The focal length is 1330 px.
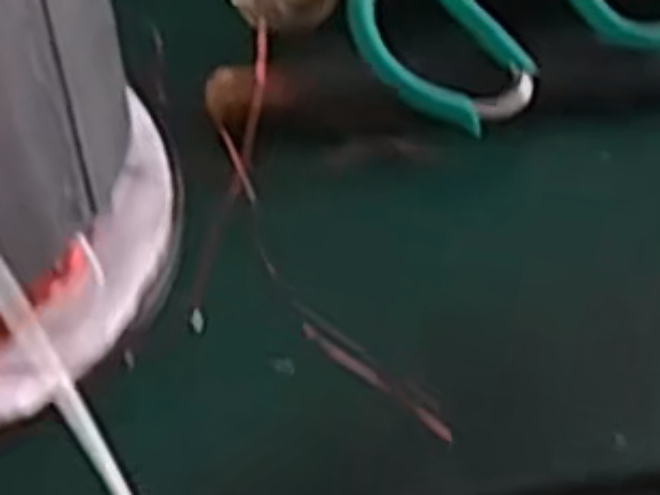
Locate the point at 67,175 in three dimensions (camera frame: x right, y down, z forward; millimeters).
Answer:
(-73, -20, 370)

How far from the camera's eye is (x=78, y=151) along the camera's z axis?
0.371 meters

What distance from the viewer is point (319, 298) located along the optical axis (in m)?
0.424

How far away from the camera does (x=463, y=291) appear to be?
0.427m

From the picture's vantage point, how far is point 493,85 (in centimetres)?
46.4

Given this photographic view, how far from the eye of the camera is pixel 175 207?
44.1 cm

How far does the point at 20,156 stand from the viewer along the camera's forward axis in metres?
0.348

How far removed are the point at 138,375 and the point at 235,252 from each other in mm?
53

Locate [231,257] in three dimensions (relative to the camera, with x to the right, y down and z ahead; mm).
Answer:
(-32, 3, 433)

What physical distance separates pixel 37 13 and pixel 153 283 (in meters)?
0.116

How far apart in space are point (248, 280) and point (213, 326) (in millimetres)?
19

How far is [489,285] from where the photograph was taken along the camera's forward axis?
1.408 ft

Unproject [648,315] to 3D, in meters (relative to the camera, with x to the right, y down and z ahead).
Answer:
(0.099, 0.021, 0.413)

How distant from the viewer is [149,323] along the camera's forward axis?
42.1 centimetres

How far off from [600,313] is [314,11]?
0.528 ft

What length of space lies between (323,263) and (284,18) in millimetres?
112

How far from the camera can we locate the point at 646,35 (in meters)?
0.481

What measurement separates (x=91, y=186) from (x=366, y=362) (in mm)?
98
